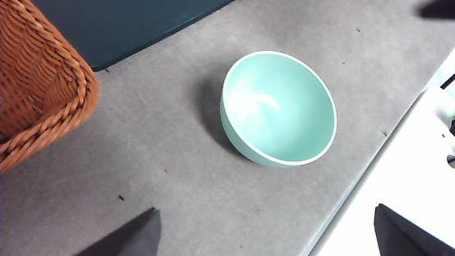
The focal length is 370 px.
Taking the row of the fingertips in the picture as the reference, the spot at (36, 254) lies below it.
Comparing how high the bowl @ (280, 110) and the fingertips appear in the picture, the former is higher.
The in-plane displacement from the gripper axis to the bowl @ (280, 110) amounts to 1.2 centimetres right and 5.8 centimetres down.
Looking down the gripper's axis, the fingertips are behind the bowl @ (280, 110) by 29.1 centimetres.
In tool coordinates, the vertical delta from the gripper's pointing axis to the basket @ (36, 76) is 0.4 centimetres up.
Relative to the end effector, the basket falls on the left.
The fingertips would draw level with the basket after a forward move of 18.5 centimetres.
